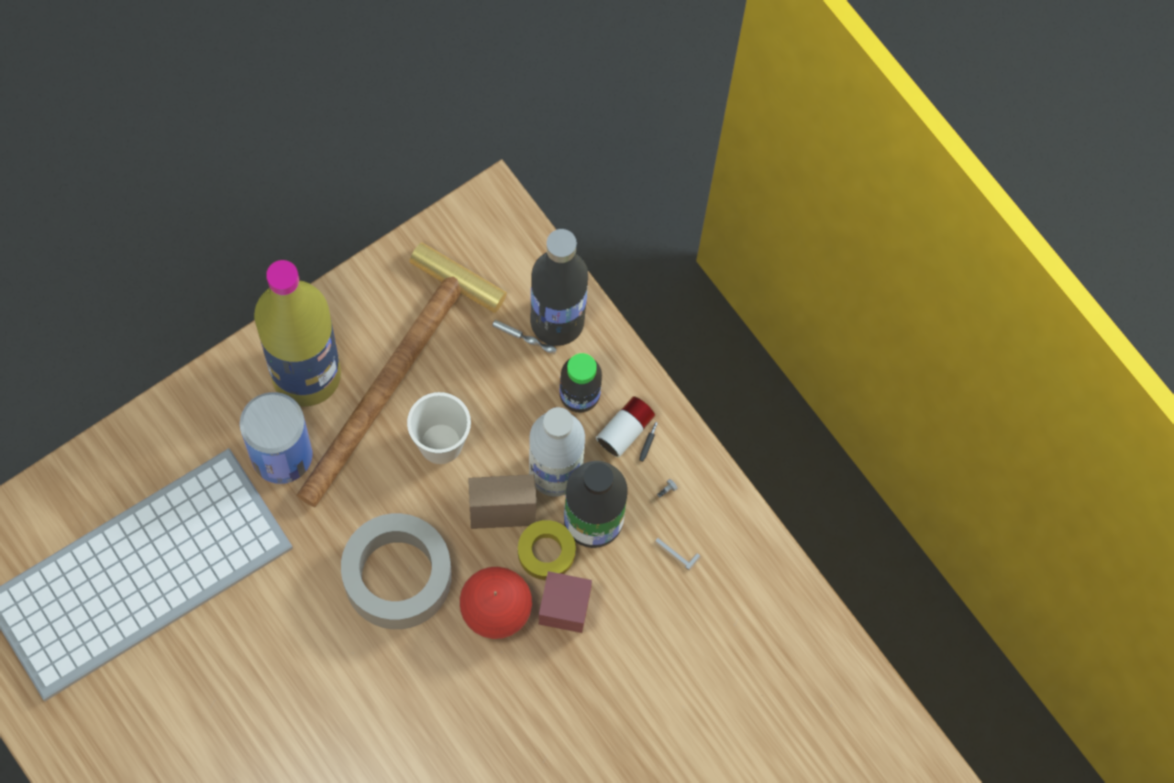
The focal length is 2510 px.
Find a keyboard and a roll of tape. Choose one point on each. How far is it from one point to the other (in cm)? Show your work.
Keyboard: at (138, 573), depth ≈ 264.0 cm
Roll of tape: at (382, 536), depth ≈ 264.1 cm
Gap in the image plane ≈ 25.9 cm
Depth gap = 264.1 − 264.0 = 0.1 cm
Distance = √(gap in the image plane² + depth gap²) = √(25.9² + 0.1²) = 25.9 cm
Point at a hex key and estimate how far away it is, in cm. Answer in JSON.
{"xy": [677, 556], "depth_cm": 267.4}
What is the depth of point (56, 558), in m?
2.646
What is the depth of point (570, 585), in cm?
261.8
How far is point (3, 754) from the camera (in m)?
3.463
